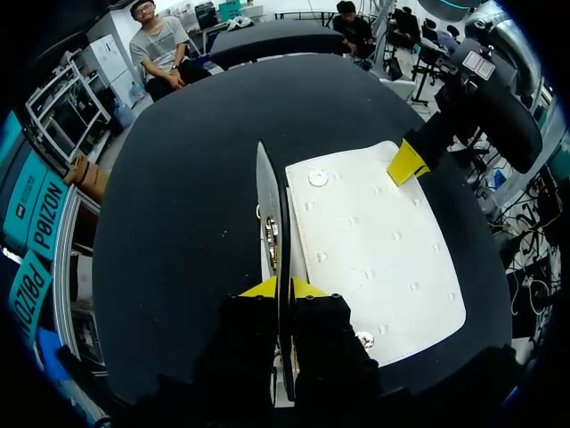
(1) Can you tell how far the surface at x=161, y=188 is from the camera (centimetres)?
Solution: Roughly 25.6 centimetres
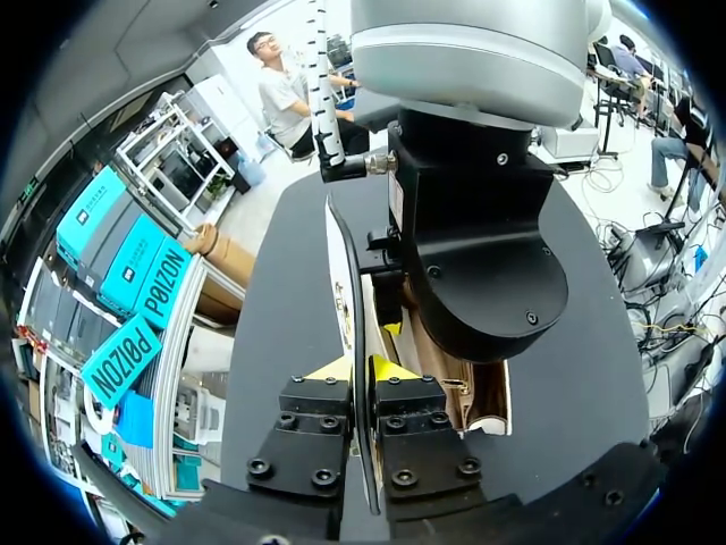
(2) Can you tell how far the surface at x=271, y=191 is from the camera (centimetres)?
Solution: Roughly 284.1 centimetres
